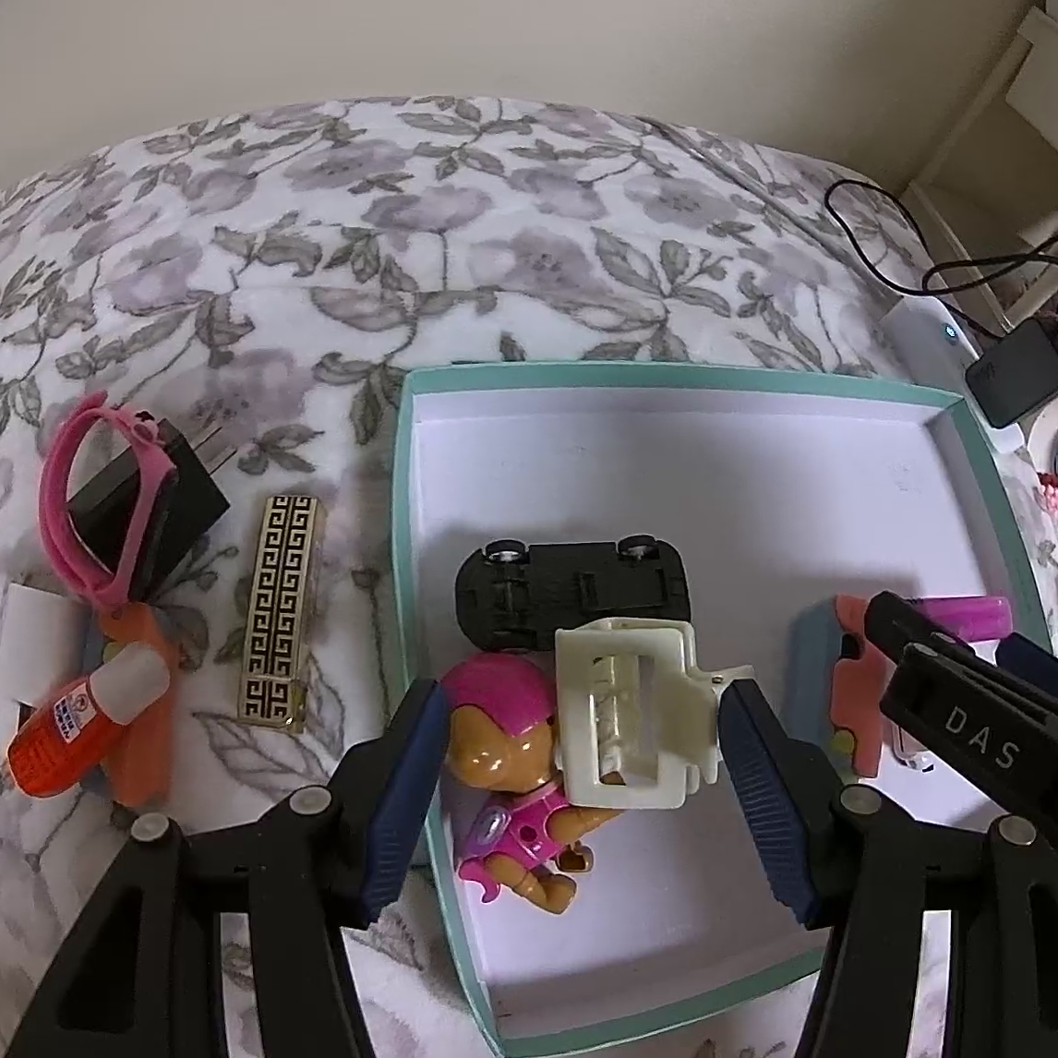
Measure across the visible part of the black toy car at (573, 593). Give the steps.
Actual size ≈ 7.5 cm
Endpoints: (455, 597), (686, 590)
Apparent size = √((686 - 455)² + (597 - 590)²) = 231 px
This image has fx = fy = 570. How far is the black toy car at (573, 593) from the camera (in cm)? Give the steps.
Depth = focal length · actual size / apparent size = 570 · 7.5 / 231 = 18.5 cm
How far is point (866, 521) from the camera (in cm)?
24.7
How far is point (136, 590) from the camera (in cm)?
14.0
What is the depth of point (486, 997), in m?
0.140
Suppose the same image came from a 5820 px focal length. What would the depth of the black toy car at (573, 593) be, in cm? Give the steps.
Depth = focal length · actual size / apparent size = 5820 · 7.5 / 231 = 189.0 cm
